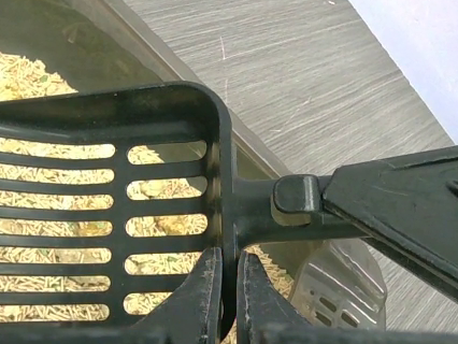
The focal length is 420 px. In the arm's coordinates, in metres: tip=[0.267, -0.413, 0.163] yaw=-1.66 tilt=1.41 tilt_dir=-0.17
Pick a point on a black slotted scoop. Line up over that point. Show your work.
Black slotted scoop: at (166, 114)
Going straight down, the gripper lands at: (225, 262)
Error right in the picture ≈ -0.027 m
Error up in the picture ≈ 0.058 m
Picture right, in the arm's axes = (cos(yaw), sin(yaw)) = (cos(-1.66), sin(-1.66)) = (-0.089, -0.996)
Picture up, in the arm's axes = (-sin(yaw), cos(yaw)) = (0.996, -0.089)
Move = error right * picture right + error up * picture up = -0.027 * (-0.089, -0.996) + 0.058 * (0.996, -0.089) = (0.060, 0.022) m
Goal = tip + move = (0.267, -0.413) + (0.060, 0.022) = (0.327, -0.391) m
Distance to move = sqrt(0.060^2 + 0.022^2) = 0.064 m
Lined up before the move (within 0.02 m)? 0.064 >= 0.02, so no
